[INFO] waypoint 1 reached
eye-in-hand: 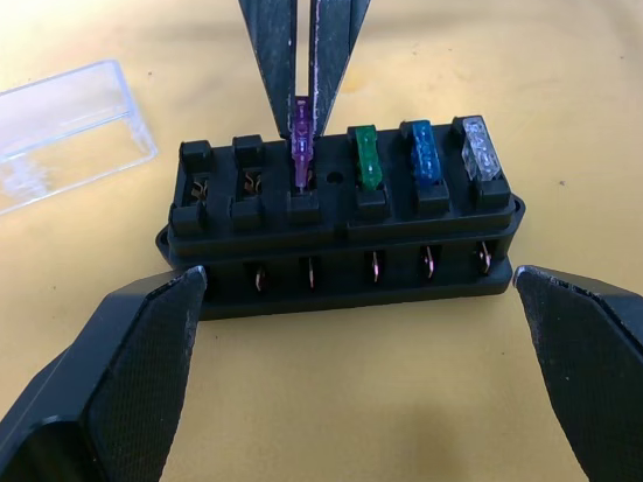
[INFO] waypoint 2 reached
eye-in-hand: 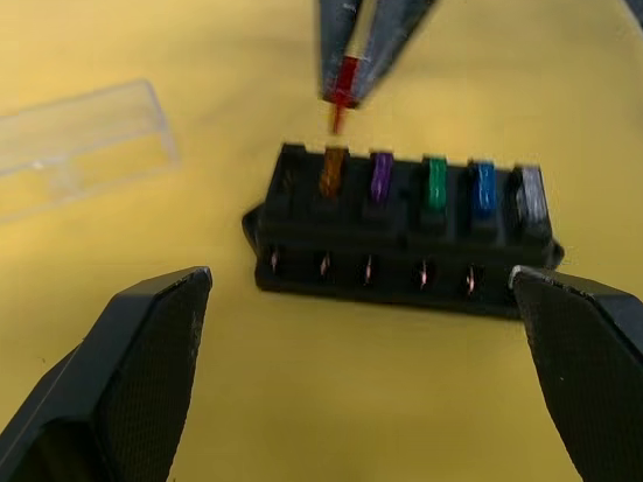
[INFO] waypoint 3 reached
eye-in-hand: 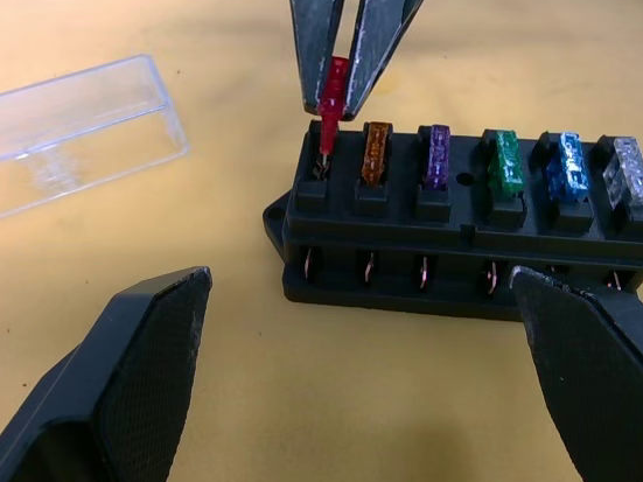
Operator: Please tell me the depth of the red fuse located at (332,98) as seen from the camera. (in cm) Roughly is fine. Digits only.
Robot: 11
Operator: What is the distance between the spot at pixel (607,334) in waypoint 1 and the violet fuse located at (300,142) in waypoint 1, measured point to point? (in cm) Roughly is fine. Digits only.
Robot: 8
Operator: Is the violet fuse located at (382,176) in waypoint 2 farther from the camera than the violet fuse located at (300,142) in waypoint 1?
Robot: yes
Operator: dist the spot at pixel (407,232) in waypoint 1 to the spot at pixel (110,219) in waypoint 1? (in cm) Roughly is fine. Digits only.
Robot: 10
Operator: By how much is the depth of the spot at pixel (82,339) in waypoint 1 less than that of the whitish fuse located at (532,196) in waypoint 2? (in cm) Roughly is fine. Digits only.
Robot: 8
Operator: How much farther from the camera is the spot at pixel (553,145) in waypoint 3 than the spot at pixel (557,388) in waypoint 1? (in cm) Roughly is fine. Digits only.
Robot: 4
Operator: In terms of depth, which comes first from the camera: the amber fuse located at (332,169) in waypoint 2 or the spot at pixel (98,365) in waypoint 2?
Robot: spot at pixel (98,365) in waypoint 2
